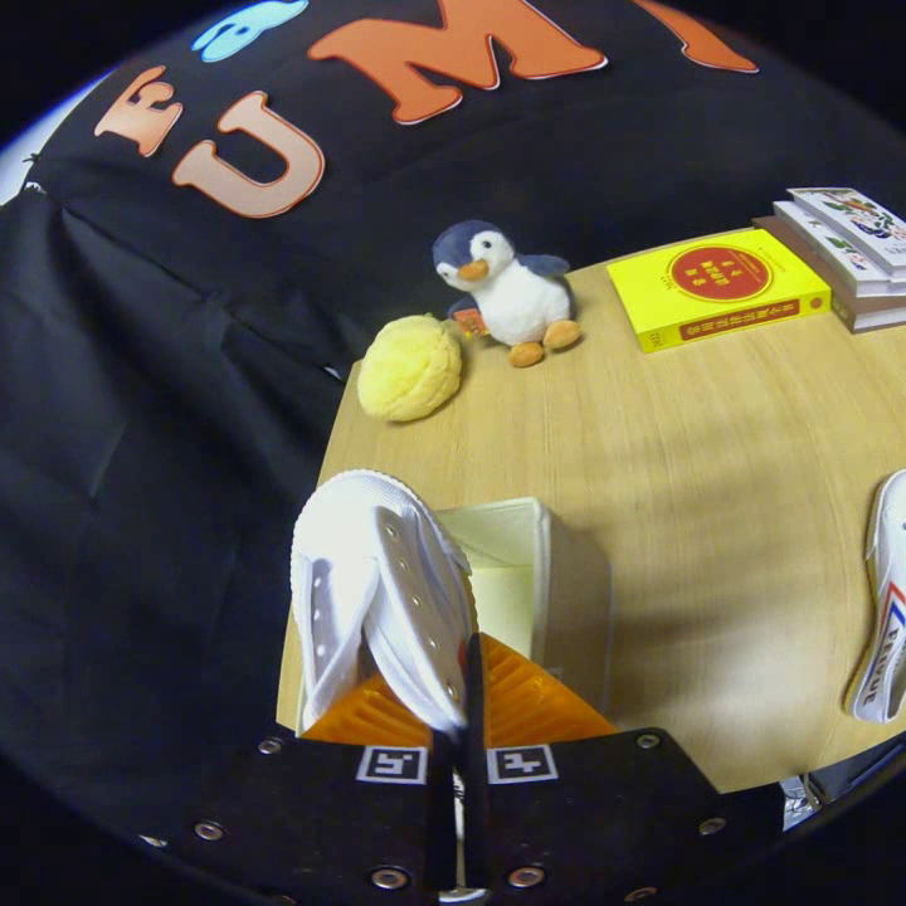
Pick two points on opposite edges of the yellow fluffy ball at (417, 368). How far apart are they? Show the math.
Physical size: about 14.9 cm
Edges: (355, 368), (463, 368)
Size in the image = 463 - 355 = 108 px
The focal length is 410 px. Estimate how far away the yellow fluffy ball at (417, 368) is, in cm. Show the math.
Distance = focal length * physical size / size in the image = 410 * 14.9 / 108 = 56.6 cm
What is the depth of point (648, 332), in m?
0.402
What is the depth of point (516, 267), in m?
0.442
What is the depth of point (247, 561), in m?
0.866
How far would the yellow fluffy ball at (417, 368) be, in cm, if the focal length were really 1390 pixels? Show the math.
Distance = focal length * physical size / size in the image = 1390 * 14.9 / 108 = 191.8 cm
